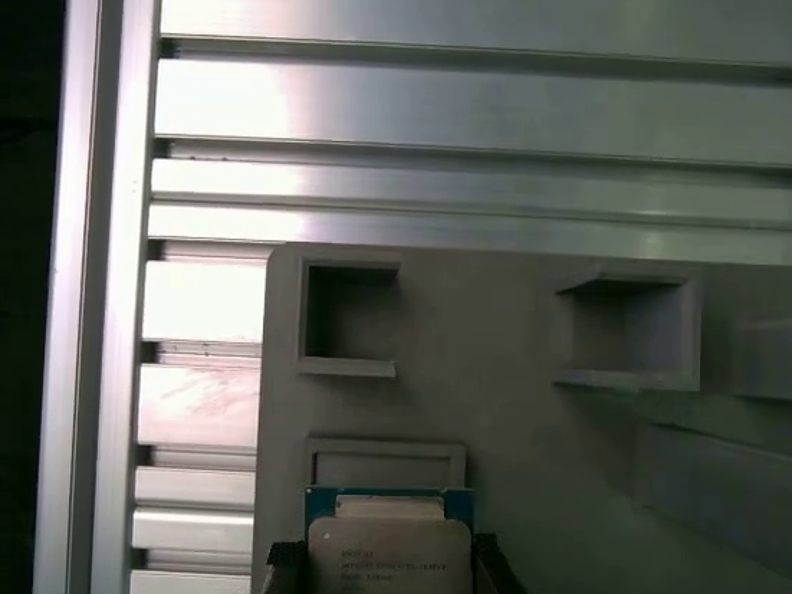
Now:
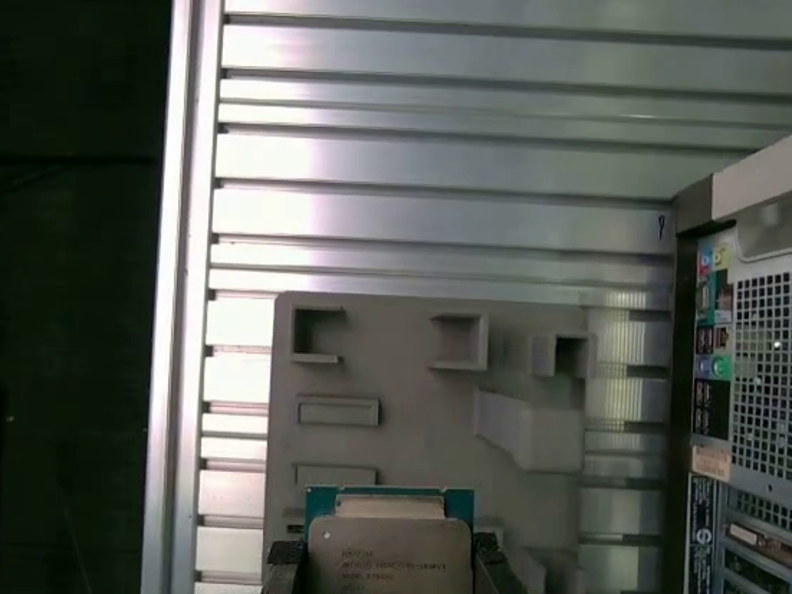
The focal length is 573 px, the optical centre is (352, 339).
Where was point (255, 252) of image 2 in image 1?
[233, 173]
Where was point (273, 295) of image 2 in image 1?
[267, 251]
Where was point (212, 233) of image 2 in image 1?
[154, 141]
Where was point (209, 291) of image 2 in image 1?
[148, 243]
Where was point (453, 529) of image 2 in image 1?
on the gripper
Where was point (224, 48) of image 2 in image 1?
out of view
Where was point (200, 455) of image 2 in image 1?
[133, 542]
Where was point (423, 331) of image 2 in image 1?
[544, 315]
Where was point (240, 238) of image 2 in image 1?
[207, 148]
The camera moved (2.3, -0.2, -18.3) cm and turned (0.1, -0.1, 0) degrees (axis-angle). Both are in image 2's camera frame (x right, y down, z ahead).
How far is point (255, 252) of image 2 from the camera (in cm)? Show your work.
Match in image 1: (233, 173)
Lens distortion: small
Without the rotation = (233, 173) rotated by (-0.1, 0.1, 0) degrees = (234, 174)
Disparity in y = 174 − 252 = -78 px
Pixels from centre = 174 − 339 = -165 px
Depth = (focal length × move down − pixels from centre × move ahead) ÷ disparity = (573 × (-0.2) − (-165) × (-18.3)) ÷ (-78) = (-114.6 − 3019.5) ÷ (-78) = -3134.1 ÷ (-78) = 40.2 cm
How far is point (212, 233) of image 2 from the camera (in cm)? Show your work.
Match in image 1: (154, 141)
Lens distortion: small
Without the rotation = (154, 141) rotated by (-0.1, 0.1, 0) degrees = (155, 142)
Disparity in y = 142 − 233 = -91 px
Pixels from centre = 142 − 339 = -197 px
Depth = (focal length × move down − pixels from centre × move ahead) ÷ disparity = (573 × (-0.2) − (-197) × (-18.3)) ÷ (-91) = (-114.6 − 3605.1) ÷ (-91) = -3719.7 ÷ (-91) = 40.9 cm
